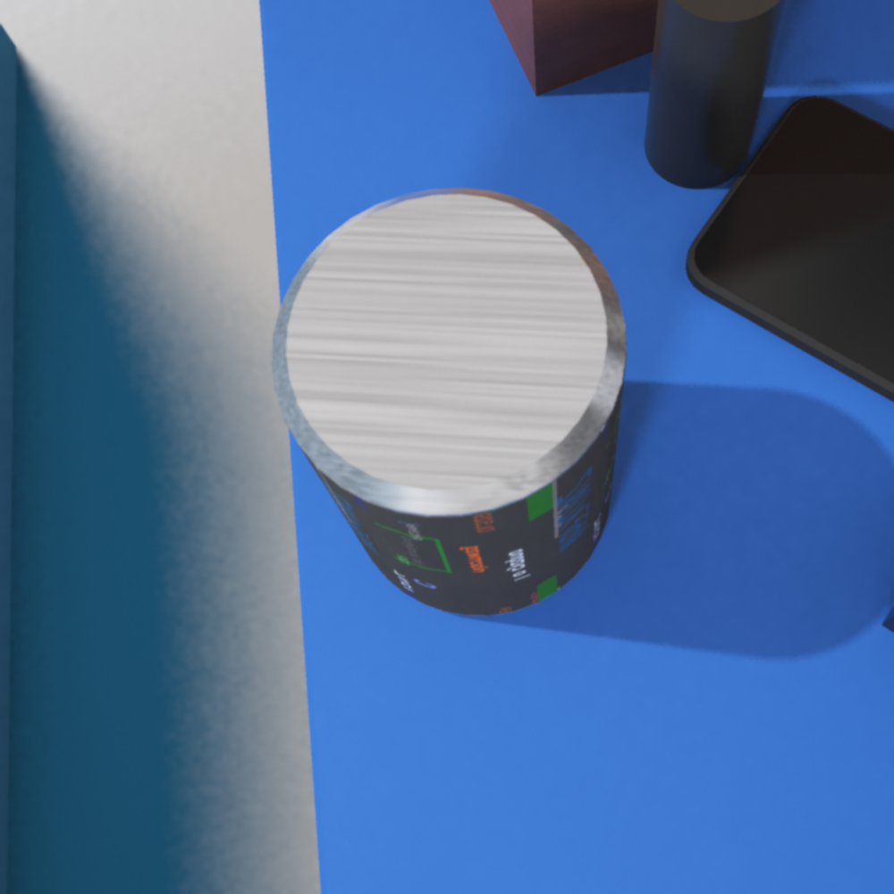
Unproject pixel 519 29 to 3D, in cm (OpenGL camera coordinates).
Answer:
(2.3, 13.0, -38.3)

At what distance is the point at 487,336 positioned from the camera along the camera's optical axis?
0.823 ft

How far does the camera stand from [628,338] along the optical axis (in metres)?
0.367

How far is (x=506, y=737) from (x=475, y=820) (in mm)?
23

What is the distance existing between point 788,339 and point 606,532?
7.8cm

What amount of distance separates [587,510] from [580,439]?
4.9 centimetres

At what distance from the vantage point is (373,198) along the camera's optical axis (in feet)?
1.281

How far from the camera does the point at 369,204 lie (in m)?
0.390

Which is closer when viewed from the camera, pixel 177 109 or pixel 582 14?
pixel 582 14

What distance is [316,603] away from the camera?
1.146ft

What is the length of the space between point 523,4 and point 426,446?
0.592 ft

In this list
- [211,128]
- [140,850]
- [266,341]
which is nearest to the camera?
[140,850]

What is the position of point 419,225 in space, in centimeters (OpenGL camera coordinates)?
(-0.6, 4.7, -26.1)

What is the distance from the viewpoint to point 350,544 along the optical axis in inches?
13.94

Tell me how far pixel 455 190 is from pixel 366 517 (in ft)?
0.239

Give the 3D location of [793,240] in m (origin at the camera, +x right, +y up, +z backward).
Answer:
(0.102, 0.061, -0.363)

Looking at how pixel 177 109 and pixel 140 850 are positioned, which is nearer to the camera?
pixel 140 850

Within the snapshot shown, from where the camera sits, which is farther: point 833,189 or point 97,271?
point 97,271

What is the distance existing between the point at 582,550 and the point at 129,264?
0.848 m

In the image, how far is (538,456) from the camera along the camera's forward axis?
0.792 feet

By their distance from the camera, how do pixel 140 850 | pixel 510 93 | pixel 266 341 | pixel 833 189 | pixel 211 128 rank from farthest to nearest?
pixel 211 128, pixel 266 341, pixel 140 850, pixel 510 93, pixel 833 189

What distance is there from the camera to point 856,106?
1.263 ft

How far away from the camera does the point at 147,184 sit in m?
1.111
